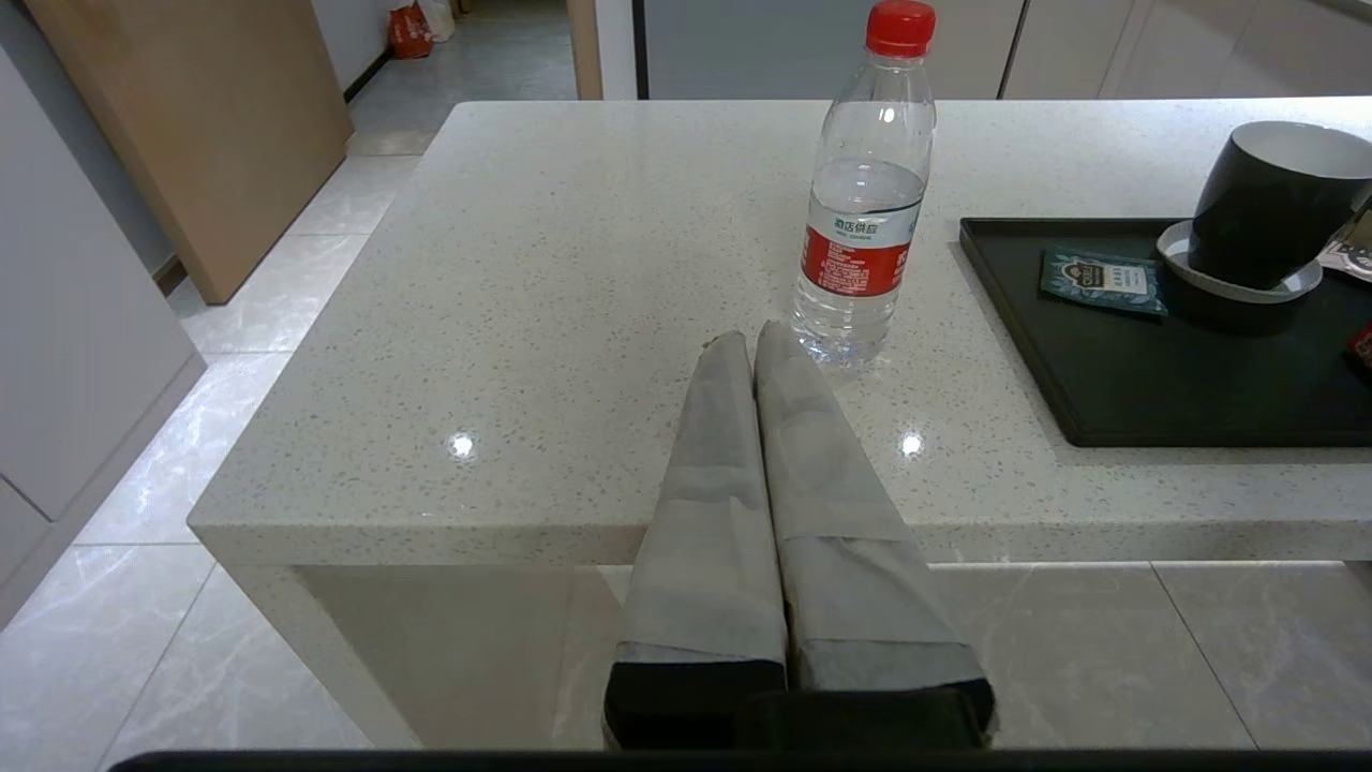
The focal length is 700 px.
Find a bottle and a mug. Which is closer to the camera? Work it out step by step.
Bottle: at (879, 121), depth ~ 36.1 cm
Mug: at (1288, 180), depth ~ 44.1 cm
Comparison: 36.1 < 44.1
Closer to the camera: bottle
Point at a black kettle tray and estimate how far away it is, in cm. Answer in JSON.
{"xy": [1150, 382], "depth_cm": 44.4}
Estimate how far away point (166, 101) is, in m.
1.600
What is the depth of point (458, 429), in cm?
42.3
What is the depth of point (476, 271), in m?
0.541
